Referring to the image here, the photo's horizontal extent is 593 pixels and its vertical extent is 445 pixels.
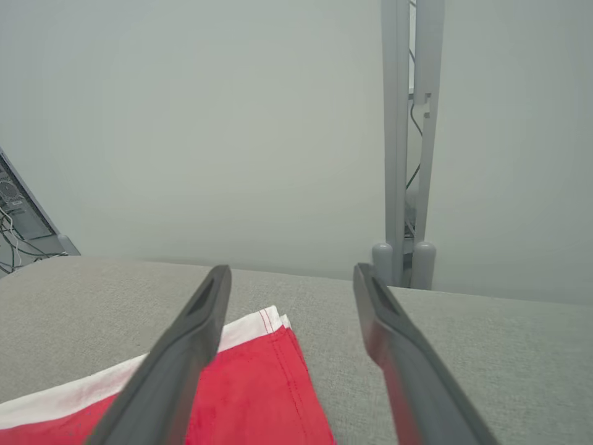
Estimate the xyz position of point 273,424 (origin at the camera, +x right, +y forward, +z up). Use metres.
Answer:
(-0.017, 0.226, -0.151)

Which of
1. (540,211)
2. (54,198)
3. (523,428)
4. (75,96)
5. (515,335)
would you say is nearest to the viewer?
(523,428)

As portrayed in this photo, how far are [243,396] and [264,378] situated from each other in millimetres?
22

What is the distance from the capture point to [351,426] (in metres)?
0.22

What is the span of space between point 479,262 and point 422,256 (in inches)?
3.59

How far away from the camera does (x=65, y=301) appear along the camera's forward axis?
409 millimetres

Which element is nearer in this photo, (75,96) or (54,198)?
(75,96)

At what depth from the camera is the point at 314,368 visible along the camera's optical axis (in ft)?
0.88

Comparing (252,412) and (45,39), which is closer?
(252,412)

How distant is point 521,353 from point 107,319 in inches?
17.08

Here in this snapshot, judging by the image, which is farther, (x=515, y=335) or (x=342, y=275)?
(x=342, y=275)

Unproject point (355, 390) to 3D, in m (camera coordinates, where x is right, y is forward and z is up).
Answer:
(0.047, 0.246, -0.136)

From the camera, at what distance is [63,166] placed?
0.67m

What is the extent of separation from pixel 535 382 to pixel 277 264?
484 millimetres

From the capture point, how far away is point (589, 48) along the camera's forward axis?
0.33 metres

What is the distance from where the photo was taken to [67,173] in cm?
68.3

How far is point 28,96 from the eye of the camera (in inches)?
22.75

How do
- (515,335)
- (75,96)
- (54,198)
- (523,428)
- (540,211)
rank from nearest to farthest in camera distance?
(523,428) < (515,335) < (540,211) < (75,96) < (54,198)

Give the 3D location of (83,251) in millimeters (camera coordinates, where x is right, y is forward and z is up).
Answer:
(-614, 850, -83)

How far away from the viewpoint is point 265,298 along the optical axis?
35.9 centimetres

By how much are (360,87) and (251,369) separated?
374mm

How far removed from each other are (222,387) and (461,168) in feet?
1.38

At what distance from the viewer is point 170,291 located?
0.40 m
